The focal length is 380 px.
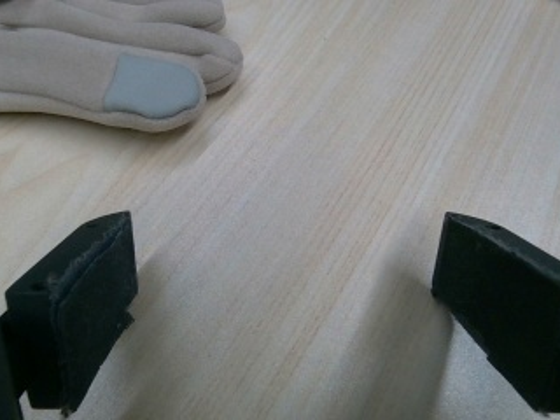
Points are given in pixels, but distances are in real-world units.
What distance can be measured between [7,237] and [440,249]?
0.385 feet

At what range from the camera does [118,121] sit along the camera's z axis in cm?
11.2

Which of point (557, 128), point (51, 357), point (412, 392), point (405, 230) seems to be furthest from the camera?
point (557, 128)

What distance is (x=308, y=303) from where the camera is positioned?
0.337ft

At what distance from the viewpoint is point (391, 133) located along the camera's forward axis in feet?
0.436

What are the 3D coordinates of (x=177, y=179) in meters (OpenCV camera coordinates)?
(-0.033, -0.010, 0.118)

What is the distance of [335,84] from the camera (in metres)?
0.142

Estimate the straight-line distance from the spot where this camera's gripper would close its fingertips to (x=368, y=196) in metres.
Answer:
0.029

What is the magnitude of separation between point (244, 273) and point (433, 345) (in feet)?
0.172

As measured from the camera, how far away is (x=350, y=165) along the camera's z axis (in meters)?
0.125

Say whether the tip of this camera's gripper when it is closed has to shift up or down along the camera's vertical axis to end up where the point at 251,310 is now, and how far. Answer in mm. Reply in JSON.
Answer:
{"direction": "down", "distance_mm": 20}

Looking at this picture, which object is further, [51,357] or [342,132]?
[342,132]

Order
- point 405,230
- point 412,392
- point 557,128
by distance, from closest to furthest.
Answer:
point 412,392, point 405,230, point 557,128

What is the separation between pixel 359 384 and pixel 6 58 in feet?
0.472

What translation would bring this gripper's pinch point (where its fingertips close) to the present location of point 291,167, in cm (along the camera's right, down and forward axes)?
(0.2, -2.0, 1.0)

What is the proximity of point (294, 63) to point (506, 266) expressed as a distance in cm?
10.6

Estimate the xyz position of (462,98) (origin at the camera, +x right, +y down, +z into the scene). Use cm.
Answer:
(6.7, -4.1, 14.3)

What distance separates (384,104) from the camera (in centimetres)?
13.9

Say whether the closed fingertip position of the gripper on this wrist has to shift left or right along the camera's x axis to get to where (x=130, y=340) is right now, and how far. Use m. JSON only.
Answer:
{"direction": "left", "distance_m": 0.040}

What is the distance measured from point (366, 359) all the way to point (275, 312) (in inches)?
1.01

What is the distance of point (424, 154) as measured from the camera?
0.130 metres

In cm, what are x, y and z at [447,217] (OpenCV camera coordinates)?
(3.7, 0.2, 8.7)

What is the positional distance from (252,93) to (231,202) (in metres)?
0.046

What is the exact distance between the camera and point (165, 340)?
0.312ft

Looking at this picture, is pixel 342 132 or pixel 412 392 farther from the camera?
pixel 342 132

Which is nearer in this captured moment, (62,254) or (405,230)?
(62,254)

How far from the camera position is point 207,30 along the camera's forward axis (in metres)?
0.134
